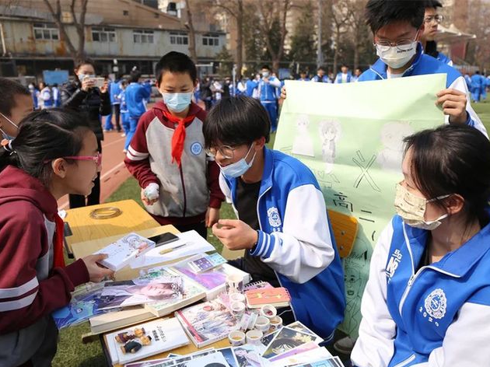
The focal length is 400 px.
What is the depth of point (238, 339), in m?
1.50
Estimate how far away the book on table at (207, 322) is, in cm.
162.4
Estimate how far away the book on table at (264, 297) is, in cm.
171.1
